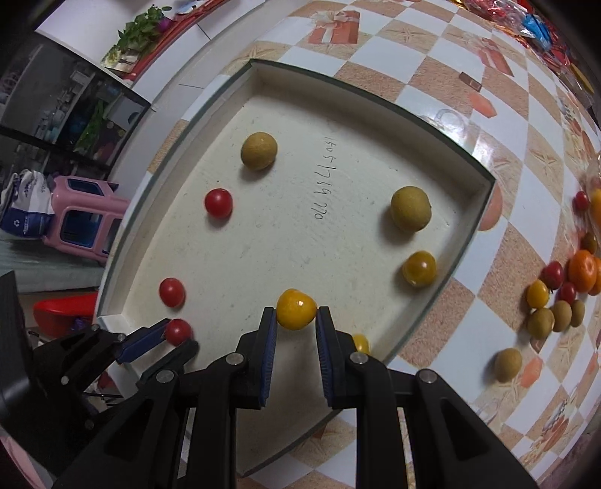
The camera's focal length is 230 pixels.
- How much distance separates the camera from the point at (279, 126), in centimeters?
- The point at (279, 126) sits about 16.4 cm away.
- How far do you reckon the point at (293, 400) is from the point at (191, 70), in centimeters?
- About 163.0 cm, straight-line.
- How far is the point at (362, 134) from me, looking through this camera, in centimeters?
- Looks like 14.7 cm.
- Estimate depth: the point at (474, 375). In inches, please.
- The point at (474, 375) sits about 4.7 in away.
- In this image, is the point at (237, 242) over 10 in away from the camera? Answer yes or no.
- No
